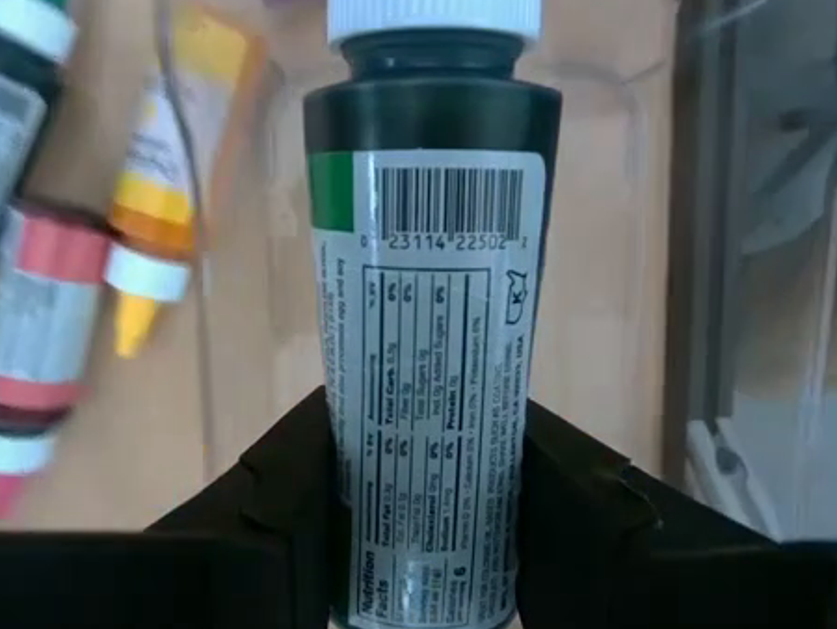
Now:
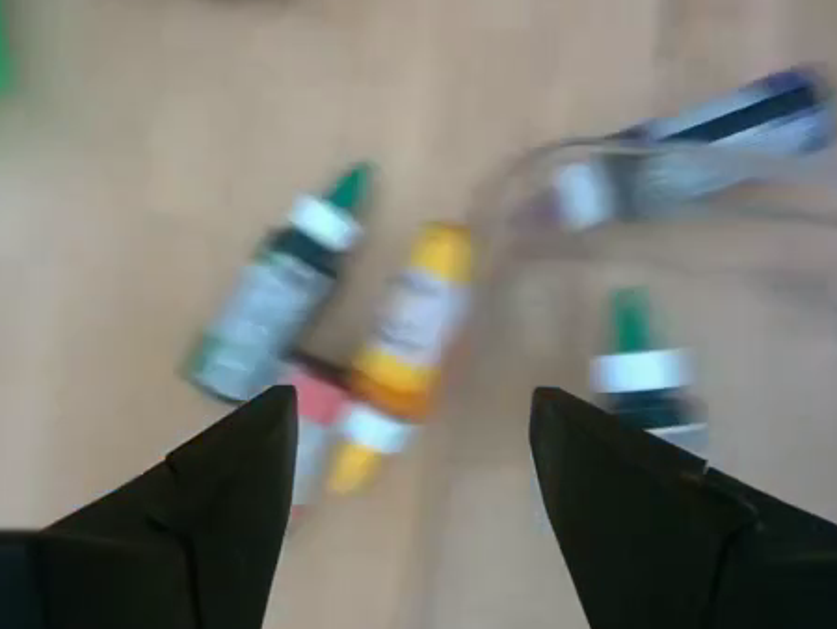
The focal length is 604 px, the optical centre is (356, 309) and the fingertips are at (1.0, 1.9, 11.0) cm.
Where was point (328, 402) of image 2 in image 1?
[82, 252]
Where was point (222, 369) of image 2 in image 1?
out of view
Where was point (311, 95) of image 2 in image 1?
out of view
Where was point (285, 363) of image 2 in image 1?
[12, 211]
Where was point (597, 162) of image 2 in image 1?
out of view
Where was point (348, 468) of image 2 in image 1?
[122, 326]
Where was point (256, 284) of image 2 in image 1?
out of view
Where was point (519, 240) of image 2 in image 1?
[282, 20]
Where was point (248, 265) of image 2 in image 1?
out of view
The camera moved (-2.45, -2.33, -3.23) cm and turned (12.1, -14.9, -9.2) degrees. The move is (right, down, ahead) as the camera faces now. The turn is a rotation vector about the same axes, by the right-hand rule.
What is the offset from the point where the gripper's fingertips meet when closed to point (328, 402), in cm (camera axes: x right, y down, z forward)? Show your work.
Same point in image 1: (82, 252)
Lens distortion: small
Without the rotation = (82, 252) rotated by (-12.1, 14.9, 9.2) degrees = (257, 352)
Shift in x = 257 - 328 = -71 px
Pixels from centre = 257 - 356 = -99 px
Depth = (focal length * move right - pixels from centre * move ahead) / shift = (604 * (-2.45) - (-99) * (-3.23)) / (-71) = (-1479.8 - 319.77) / (-71) = -1799.57 / (-71) = 25.3 cm
Right of the camera = (x - centre x) * depth / focal length = (328 - 356) * 25.3 / 604 = -1.2 cm
Down from the camera = (y - centre y) * depth / focal length = (402 - 309) * 25.3 / 604 = 3.9 cm
Offset = (right, down, depth) - fingertips = (-1.2, 3.9, 25.3) - (1.0, 1.9, 11.0) = (-2.2, 2.0, 14.3) cm
Between the fingers? no
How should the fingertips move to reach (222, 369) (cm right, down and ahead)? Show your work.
Same point in image 1: out of view, so can't triangulate
Estimated depth: about 25.6 cm
Right of the camera = (x - centre x) * depth / focal length = (222 - 356) * 25.6 / 604 = -5.7 cm
Down from the camera = (y - centre y) * depth / focal length = (369 - 309) * 25.6 / 604 = 2.5 cm
Offset = (right, down, depth) - fingertips = (-5.7, 2.5, 25.6) - (1.0, 1.9, 11.0) = (-6.7, 0.6, 14.6) cm
Between the fingers? no
